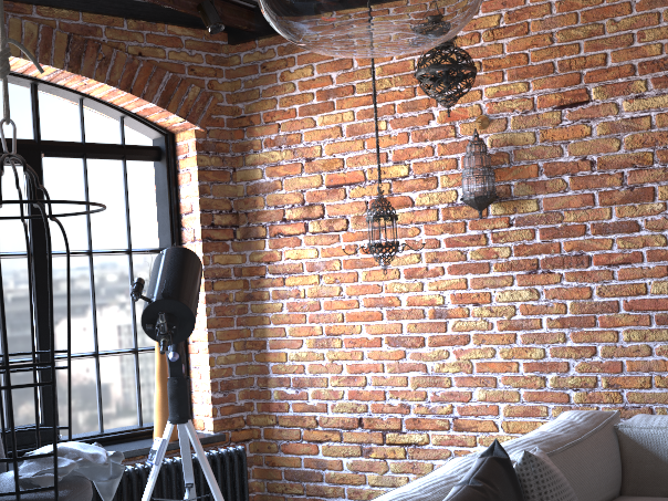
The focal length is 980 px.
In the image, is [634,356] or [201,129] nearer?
[634,356]

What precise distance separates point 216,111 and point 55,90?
2.64 feet

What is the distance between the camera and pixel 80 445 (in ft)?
10.8

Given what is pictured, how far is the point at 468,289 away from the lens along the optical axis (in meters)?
4.57

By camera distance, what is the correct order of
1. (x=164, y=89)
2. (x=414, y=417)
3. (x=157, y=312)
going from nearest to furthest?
(x=157, y=312)
(x=414, y=417)
(x=164, y=89)

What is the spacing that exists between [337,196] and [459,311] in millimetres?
884

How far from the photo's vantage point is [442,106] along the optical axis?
4.64 meters

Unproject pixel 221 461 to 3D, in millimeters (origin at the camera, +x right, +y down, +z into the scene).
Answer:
(-562, 1060, 4922)

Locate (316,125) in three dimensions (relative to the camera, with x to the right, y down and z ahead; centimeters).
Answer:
(-8, -64, 505)

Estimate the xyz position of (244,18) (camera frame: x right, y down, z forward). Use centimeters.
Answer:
(-45, -119, 513)

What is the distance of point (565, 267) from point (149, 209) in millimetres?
39133

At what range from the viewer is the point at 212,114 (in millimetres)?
5273

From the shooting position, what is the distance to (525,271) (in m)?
4.41

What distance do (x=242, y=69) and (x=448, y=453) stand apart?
2.29 metres

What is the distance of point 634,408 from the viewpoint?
4125 mm

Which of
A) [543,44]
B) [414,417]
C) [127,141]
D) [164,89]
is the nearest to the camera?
[543,44]

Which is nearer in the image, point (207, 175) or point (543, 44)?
point (543, 44)

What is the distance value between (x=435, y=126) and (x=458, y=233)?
1.72ft

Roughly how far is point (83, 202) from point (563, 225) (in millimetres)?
2174

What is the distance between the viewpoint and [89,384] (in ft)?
136

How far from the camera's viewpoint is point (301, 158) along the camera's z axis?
16.7 ft

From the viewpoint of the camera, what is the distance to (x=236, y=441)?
17.1 ft

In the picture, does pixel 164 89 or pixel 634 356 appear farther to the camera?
pixel 164 89
